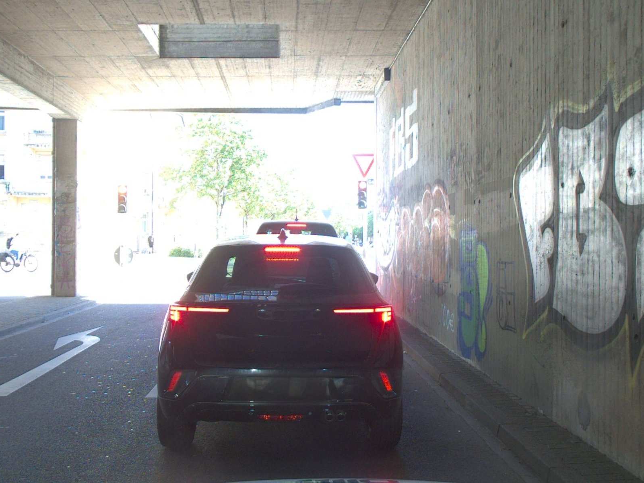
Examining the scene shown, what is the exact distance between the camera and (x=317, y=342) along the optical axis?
424 cm

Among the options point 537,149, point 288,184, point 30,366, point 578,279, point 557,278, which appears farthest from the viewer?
point 288,184

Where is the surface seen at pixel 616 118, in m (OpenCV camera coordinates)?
(2.00, -0.80, 4.44)

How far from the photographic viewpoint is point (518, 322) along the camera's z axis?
6.29 meters

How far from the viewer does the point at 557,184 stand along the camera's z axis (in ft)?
17.6

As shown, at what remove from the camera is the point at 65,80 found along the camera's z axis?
45.9 feet

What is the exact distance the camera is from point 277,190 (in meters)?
68.9

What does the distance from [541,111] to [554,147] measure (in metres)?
0.41

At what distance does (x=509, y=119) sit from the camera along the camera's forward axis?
654cm

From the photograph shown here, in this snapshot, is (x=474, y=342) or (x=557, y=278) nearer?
(x=557, y=278)

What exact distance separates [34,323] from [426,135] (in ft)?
23.6

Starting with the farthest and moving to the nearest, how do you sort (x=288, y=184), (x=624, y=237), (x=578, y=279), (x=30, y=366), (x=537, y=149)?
(x=288, y=184)
(x=30, y=366)
(x=537, y=149)
(x=578, y=279)
(x=624, y=237)

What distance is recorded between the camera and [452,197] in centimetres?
871

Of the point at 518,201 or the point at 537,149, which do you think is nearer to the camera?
the point at 537,149

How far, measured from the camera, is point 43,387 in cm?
653

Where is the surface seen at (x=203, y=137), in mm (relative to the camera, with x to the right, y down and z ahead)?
(-9755, -8175, 53284)

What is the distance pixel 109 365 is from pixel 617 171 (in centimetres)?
596

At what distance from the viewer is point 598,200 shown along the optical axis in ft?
15.4

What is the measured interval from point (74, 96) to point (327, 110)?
6195 mm

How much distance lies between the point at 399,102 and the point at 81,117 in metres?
7.76

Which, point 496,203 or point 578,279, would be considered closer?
point 578,279

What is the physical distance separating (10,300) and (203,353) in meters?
12.9

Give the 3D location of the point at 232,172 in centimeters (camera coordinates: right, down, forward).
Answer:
(-790, -578, 5699)
